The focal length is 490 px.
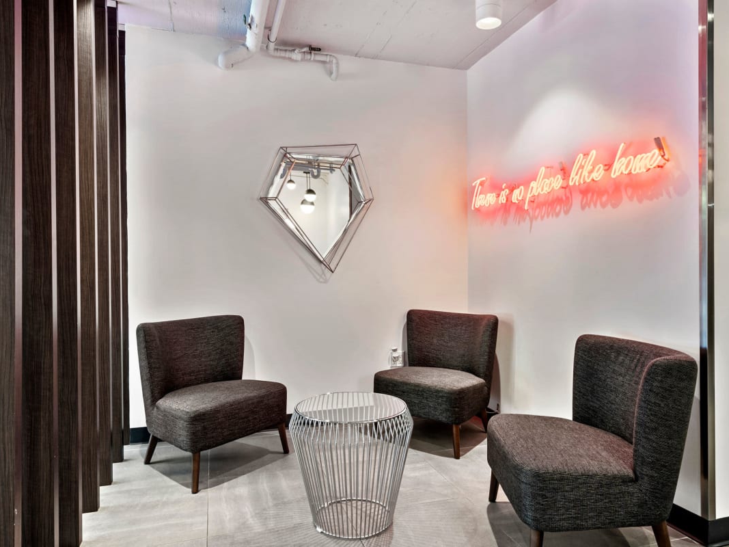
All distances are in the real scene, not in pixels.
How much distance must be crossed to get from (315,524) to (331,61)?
3.20m

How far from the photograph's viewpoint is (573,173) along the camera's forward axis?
114 inches

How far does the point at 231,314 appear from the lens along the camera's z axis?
3606 mm

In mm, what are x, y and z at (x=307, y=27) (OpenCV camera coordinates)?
(-397, -1725, 3420)

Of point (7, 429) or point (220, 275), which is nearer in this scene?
point (7, 429)

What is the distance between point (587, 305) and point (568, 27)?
1.70 metres

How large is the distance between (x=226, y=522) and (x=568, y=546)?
1550 mm

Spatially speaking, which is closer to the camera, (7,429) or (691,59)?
(7,429)

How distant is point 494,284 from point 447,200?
34.0 inches

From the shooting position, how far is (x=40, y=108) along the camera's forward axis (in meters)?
1.67

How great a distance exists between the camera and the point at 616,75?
258 centimetres

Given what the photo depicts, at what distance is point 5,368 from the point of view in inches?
52.7

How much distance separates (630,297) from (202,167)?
291 cm

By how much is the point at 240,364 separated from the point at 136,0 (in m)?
2.42

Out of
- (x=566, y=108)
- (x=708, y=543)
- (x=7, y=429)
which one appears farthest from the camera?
(x=566, y=108)

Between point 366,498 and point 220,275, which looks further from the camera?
point 220,275

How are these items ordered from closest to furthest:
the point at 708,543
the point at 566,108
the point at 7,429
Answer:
the point at 7,429 < the point at 708,543 < the point at 566,108

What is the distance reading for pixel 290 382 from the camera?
3743 mm

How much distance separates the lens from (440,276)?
4127mm

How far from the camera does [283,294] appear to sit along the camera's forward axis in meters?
3.73

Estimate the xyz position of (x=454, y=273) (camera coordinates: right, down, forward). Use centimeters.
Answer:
(77, 0, 416)

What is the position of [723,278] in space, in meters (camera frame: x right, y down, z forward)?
(1.56, 0.02, 2.07)

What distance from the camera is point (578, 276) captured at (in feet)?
9.42
